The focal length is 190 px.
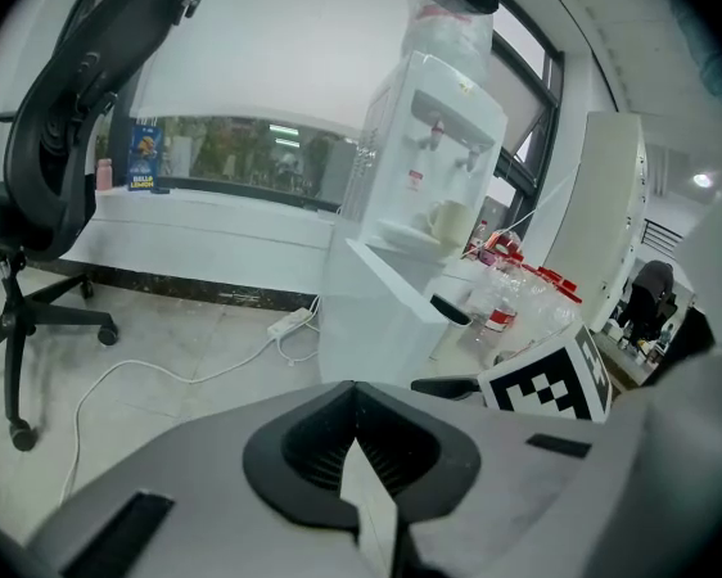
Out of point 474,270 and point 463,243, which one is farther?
point 474,270

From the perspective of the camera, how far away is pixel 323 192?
93.7 centimetres

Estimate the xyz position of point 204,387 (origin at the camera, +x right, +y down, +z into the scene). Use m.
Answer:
(-0.394, 0.252, 0.380)

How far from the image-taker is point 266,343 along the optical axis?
57.7cm

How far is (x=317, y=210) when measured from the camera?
2.934ft

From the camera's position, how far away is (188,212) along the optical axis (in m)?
0.487

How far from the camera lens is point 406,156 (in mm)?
370

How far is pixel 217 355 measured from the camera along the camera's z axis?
47.6 cm

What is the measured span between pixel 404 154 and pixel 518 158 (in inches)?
63.96

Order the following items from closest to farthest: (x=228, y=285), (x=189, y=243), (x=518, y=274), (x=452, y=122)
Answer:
1. (x=452, y=122)
2. (x=189, y=243)
3. (x=228, y=285)
4. (x=518, y=274)

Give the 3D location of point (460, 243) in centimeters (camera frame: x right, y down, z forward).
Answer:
(22.8, -10.4, 41.2)

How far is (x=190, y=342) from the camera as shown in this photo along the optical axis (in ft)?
1.543

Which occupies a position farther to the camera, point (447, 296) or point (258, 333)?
point (447, 296)

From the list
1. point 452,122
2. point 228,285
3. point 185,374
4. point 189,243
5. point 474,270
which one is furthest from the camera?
point 474,270

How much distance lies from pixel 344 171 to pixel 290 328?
0.809m

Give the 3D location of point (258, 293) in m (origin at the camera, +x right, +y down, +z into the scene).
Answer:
(-0.393, 0.018, 0.694)

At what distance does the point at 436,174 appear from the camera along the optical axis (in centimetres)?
40.4

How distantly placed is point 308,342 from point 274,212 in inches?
17.91

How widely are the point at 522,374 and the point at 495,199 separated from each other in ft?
5.589

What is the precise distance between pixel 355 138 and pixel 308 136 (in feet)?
0.751

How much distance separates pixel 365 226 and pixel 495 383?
14.16 inches

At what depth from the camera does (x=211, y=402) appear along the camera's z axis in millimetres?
356
